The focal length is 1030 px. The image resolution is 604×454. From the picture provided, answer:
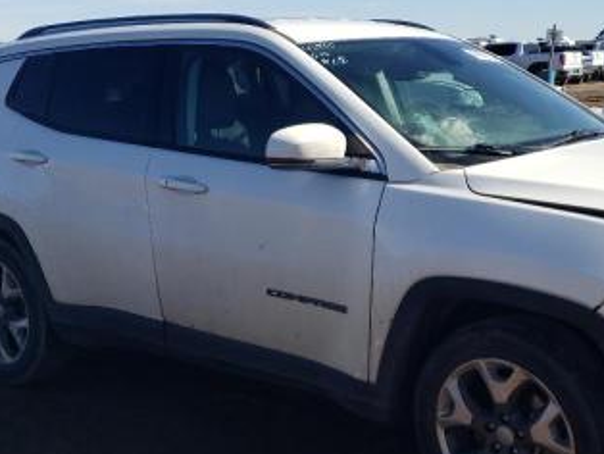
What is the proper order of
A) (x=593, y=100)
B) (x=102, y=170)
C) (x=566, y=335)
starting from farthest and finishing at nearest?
1. (x=593, y=100)
2. (x=102, y=170)
3. (x=566, y=335)

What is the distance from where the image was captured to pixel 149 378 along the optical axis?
5391 millimetres

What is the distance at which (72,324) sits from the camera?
191 inches

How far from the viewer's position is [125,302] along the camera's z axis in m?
4.61

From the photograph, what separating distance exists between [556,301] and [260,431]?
1.84m

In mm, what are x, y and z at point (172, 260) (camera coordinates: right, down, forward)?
(-537, 142, 4337)

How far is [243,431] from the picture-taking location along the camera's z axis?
14.9 feet

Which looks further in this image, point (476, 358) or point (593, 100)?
point (593, 100)

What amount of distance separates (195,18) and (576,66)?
3642 cm

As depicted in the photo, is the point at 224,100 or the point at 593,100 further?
the point at 593,100

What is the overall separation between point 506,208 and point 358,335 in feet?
2.50

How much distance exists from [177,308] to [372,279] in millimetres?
1091

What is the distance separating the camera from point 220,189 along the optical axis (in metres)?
4.14

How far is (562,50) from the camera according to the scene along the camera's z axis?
3902 cm

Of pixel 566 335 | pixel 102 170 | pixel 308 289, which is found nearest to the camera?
pixel 566 335

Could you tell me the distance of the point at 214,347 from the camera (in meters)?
4.26

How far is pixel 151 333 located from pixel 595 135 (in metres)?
2.10

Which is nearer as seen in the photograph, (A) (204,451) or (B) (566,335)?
(B) (566,335)

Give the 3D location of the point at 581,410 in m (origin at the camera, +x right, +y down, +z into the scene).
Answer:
(0.88, 0.58, 3.15)

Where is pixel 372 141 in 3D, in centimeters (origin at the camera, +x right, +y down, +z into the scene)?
(26, -31, 375)

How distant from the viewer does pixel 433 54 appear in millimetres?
4570

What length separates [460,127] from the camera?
402 cm

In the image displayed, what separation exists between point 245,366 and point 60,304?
3.91 feet
